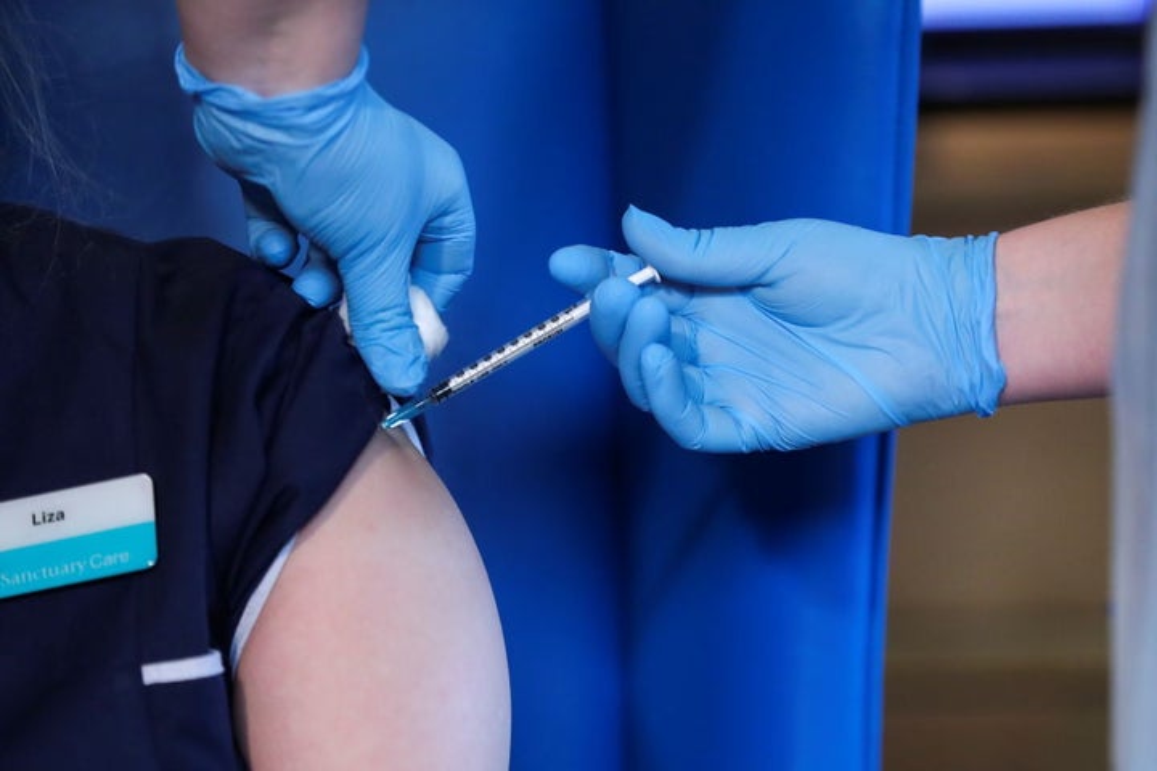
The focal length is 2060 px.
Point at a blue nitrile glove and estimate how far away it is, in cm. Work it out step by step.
Location: (794, 328)
Edges: (592, 318), (993, 338)
Size in pixels = sqrt((993 - 592)**2 + (338 - 318)**2) = 401 px
Actual size ~ 15.5 cm
Distance from the camera = focal length * actual size / size in pixels = 2060 * 15.5 / 401 = 79.6 cm
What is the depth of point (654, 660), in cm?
94.3
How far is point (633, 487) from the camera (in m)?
0.960
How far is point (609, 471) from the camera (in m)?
0.984
